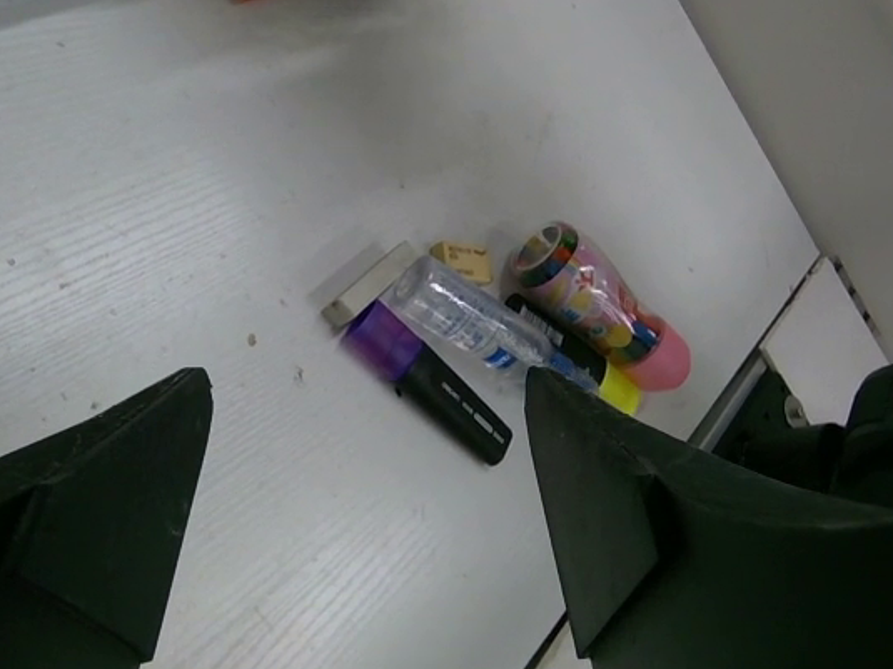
claw tip to the marker located at (x=434, y=387) distance: 0.172 m
the pink tube located at (x=593, y=292) horizontal side vs hand: right
the pink tube located at (x=593, y=292) ahead of fingertips along the gripper's axis: 0.156 m
